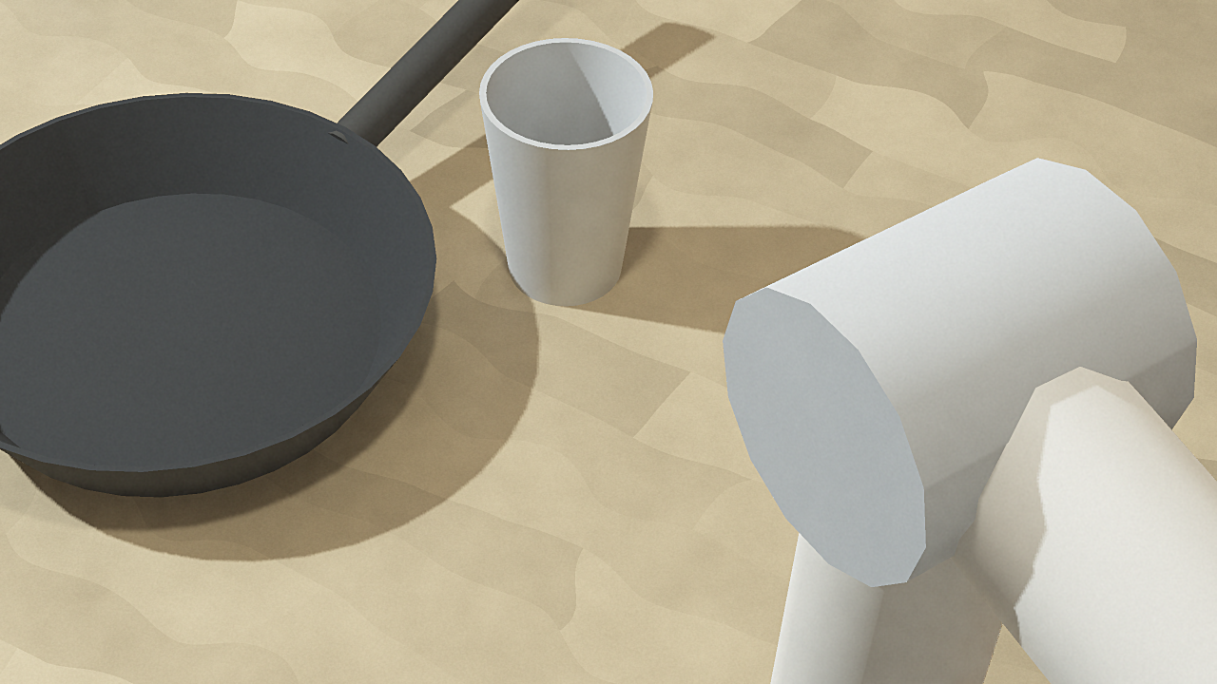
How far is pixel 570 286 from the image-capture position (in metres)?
1.001

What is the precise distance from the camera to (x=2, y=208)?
1.015 meters

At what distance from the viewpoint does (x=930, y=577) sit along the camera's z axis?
0.507 meters

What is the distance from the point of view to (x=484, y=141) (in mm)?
1092

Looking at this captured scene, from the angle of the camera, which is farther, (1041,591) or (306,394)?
(306,394)

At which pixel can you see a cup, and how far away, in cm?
[566, 185], 94.5 cm

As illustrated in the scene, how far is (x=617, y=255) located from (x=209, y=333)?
191 mm

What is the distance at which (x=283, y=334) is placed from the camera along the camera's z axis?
0.990 m

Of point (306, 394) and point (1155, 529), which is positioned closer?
point (1155, 529)

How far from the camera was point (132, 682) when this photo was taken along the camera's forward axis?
0.861 meters

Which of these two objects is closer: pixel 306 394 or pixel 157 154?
pixel 306 394

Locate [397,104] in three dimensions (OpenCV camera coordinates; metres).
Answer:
(-0.101, -0.115, 1.041)

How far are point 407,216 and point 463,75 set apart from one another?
6.07 inches

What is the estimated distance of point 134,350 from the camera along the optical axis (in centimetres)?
98.1

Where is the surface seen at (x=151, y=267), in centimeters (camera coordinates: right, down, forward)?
(-21.5, -3.5, 101.9)

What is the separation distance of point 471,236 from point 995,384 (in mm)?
610

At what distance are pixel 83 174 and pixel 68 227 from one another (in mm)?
26

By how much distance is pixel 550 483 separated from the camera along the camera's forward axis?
0.937 m
